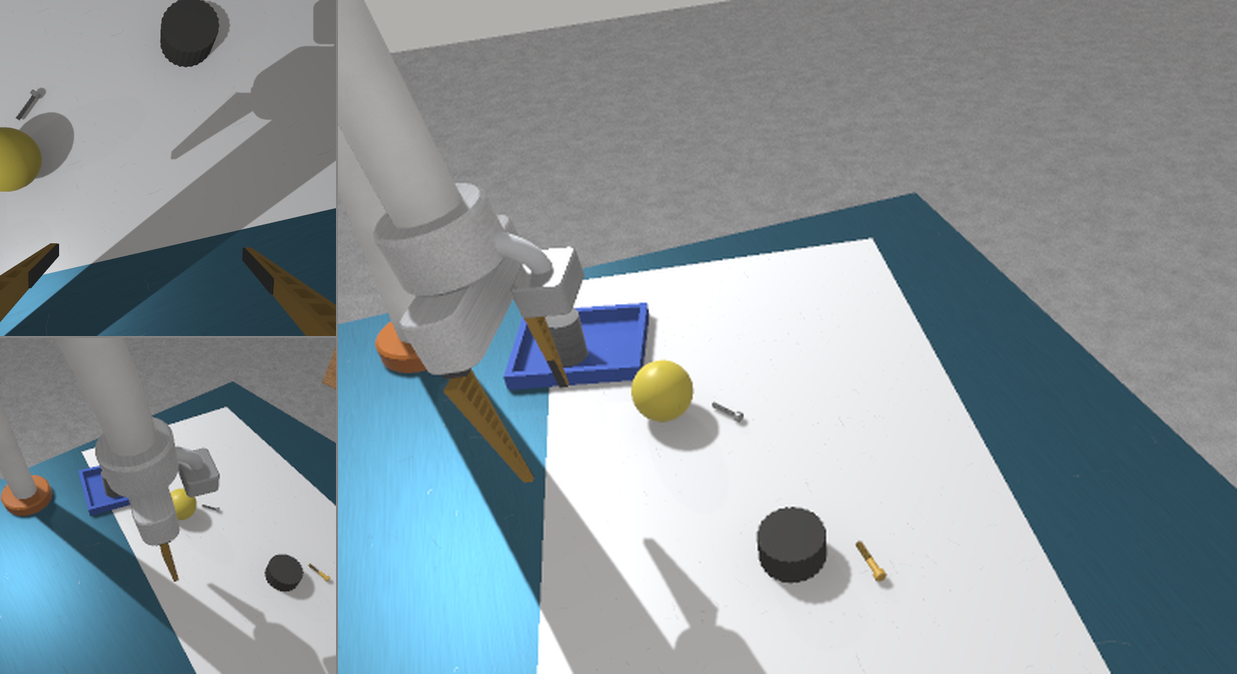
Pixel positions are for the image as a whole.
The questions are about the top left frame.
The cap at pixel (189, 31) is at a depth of 21.1 cm.
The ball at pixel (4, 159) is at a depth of 16.5 cm.
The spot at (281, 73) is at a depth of 23.9 cm.
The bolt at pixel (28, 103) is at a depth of 21.7 cm.
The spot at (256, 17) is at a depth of 24.3 cm.
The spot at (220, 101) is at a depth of 23.3 cm.
